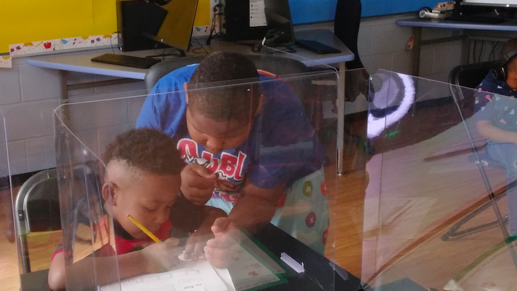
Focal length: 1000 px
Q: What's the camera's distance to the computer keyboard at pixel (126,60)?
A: ~12.3 feet
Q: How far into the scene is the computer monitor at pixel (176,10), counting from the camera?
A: ~12.1 feet
